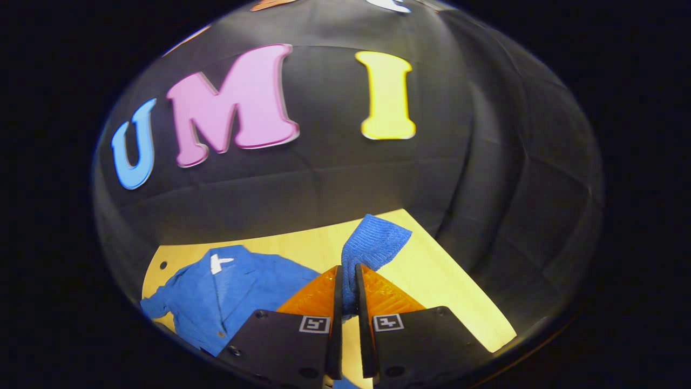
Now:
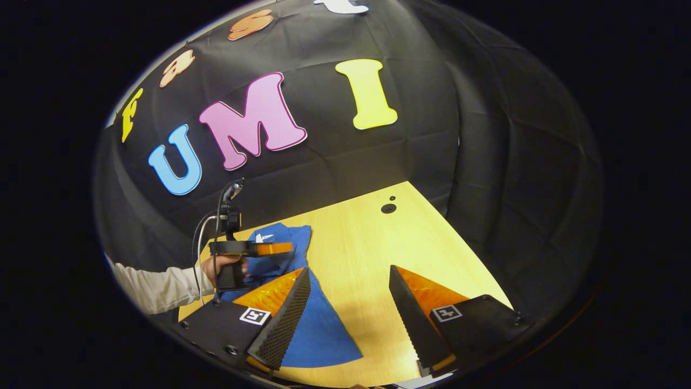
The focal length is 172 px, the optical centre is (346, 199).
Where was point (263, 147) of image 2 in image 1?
[232, 141]
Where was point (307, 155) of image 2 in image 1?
[291, 163]
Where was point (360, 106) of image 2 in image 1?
[374, 109]
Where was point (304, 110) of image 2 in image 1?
[303, 98]
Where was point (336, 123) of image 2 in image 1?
[340, 124]
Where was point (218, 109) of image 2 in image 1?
[192, 82]
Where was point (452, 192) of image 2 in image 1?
[443, 223]
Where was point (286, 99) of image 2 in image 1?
[284, 79]
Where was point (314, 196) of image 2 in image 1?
[289, 217]
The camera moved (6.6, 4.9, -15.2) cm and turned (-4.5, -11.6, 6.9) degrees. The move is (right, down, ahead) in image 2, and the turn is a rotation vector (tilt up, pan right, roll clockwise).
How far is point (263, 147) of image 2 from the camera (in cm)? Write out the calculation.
In image 1: (232, 141)
Lens distortion: too large to triangulate
Estimated depth: about 51.7 cm
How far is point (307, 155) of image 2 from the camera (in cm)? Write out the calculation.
In image 1: (291, 163)
Lens distortion: too large to triangulate
Estimated depth: about 57.2 cm
